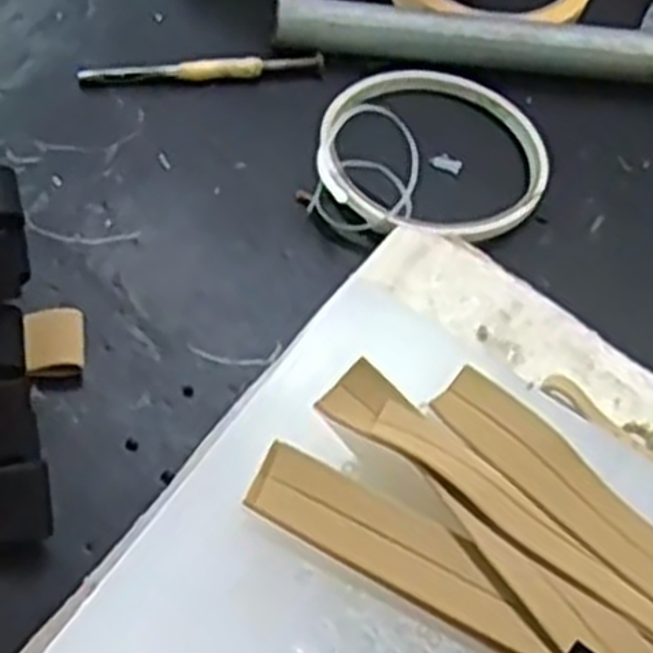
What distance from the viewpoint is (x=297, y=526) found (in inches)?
10.83

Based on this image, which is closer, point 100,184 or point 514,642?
point 514,642

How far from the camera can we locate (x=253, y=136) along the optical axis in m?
0.40

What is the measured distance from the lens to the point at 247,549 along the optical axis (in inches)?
10.68

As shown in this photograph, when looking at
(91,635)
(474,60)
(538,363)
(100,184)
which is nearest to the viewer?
(91,635)

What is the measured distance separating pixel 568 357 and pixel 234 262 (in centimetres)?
11.7

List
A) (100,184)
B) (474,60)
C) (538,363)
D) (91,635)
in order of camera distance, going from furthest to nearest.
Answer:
(474,60), (100,184), (538,363), (91,635)

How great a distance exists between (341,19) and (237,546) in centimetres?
22.5

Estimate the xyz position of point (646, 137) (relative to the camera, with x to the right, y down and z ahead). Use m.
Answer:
(0.129, -0.076, 0.434)

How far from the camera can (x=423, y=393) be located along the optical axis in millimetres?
299

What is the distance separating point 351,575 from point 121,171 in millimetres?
180

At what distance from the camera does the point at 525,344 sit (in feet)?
1.11

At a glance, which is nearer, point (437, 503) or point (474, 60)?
point (437, 503)

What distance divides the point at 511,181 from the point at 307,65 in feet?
0.30

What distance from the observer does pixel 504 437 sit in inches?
11.69

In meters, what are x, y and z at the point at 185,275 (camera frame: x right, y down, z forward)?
(-0.048, -0.018, 0.367)

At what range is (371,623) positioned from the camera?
268 millimetres

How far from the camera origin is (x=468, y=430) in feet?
0.97

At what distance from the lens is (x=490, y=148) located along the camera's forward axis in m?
0.41

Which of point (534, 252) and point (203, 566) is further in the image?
point (534, 252)

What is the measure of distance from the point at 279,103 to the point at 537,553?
210mm

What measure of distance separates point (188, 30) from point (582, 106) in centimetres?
16.4

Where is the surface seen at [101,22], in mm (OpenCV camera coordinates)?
(-90, -122, 423)
